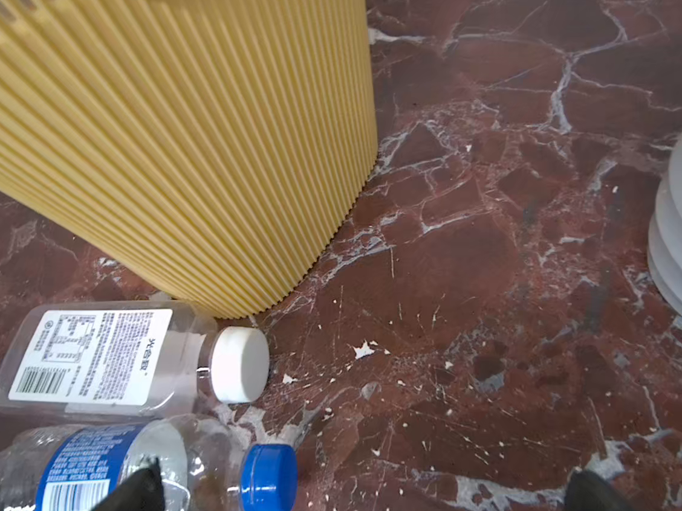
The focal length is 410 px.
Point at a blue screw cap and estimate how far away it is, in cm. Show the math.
Location: (270, 462)
Endpoints: (240, 482), (297, 482)
Size in pixels = 297 - 240 = 57 px
Real size ≈ 2.7 cm
Depth = focal length * real size / size in pixels = 410 * 2.7 / 57 = 19.4 cm
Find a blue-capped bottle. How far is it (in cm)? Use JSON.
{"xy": [44, 482], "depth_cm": 19.1}
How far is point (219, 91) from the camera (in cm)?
15.4
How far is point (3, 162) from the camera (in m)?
0.135
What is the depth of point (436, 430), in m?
0.225
